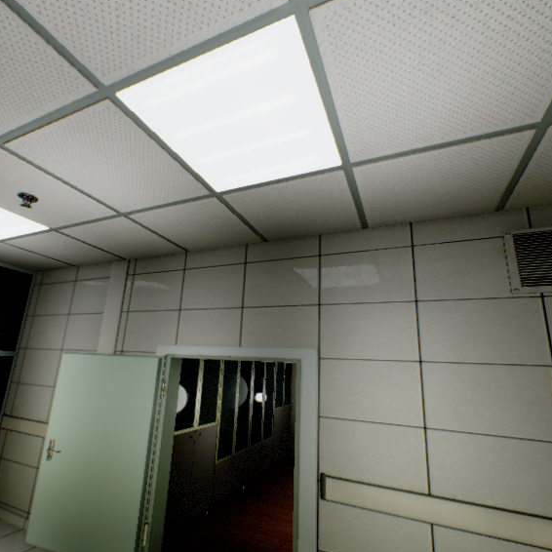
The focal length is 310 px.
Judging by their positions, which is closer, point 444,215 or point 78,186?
point 78,186

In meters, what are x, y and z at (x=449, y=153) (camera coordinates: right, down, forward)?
(1.03, -0.72, 1.95)

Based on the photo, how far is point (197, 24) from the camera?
49.6 inches

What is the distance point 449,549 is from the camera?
6.88 ft

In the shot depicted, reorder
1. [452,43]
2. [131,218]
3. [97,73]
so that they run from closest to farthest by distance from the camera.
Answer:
1. [452,43]
2. [97,73]
3. [131,218]

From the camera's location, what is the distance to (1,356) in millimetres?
4226

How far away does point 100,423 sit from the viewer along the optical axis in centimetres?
330

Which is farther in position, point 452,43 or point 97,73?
point 97,73

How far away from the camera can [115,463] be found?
3.12 m

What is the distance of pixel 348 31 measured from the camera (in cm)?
128

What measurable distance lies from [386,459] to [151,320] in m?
2.80

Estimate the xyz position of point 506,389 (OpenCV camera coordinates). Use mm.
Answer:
(1621, 809, 2246)

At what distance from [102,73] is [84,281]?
11.7 ft

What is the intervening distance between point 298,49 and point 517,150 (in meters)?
1.44

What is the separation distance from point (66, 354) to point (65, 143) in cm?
284

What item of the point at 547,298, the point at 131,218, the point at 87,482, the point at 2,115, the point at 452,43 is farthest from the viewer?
the point at 87,482

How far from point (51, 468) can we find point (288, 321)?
10.5 ft

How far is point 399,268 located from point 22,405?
510 centimetres

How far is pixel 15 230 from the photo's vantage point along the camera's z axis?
324 centimetres

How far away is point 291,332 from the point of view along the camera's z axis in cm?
296

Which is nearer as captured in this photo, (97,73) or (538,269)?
(97,73)

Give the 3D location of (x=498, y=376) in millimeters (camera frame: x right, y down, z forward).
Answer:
(1591, 731, 2284)

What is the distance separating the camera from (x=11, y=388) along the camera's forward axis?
4.27 metres
